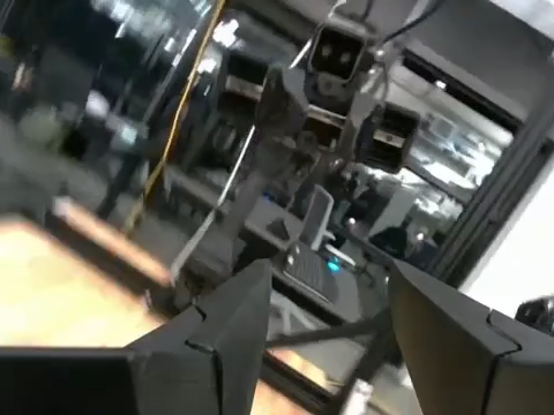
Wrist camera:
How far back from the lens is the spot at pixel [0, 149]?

~3.25 metres

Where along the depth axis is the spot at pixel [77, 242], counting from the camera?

~0.78 metres

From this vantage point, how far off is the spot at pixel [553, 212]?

~3.03 metres

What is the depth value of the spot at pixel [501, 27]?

~3.10 metres

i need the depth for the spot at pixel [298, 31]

~3.45 metres

